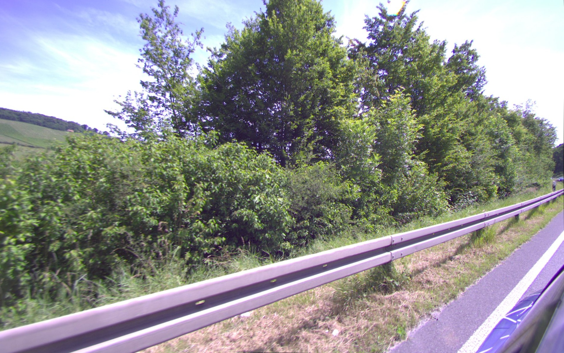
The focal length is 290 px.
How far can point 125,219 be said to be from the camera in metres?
3.99

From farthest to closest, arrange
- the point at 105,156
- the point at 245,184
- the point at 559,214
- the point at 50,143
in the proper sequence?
the point at 559,214
the point at 245,184
the point at 50,143
the point at 105,156

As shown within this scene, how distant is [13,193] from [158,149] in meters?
2.06

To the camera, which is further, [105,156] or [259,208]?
[259,208]

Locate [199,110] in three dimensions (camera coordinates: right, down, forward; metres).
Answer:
(-2.45, -1.89, 9.12)

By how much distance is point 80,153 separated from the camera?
15.4 feet

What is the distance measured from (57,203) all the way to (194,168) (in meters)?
1.86

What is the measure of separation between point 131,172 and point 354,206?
658 centimetres

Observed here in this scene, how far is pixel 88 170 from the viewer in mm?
4499

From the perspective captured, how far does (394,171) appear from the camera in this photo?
33.1 ft

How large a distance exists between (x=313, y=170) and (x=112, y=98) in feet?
26.3

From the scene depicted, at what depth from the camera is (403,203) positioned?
30.7 feet

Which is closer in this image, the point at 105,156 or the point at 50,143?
the point at 105,156

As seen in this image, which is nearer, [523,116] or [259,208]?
[259,208]

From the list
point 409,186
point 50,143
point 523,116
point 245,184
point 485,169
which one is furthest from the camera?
point 523,116

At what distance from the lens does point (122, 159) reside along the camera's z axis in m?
4.70

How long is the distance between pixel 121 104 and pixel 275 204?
820cm

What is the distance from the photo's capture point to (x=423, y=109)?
1541 cm

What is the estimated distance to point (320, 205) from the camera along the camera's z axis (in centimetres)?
644

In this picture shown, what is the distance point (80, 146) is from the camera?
5055 millimetres

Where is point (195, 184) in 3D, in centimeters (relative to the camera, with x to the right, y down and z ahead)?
(-138, 18, 487)

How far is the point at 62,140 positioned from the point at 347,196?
6.22m

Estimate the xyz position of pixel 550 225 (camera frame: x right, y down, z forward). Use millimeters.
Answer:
(8338, 1535, 8946)
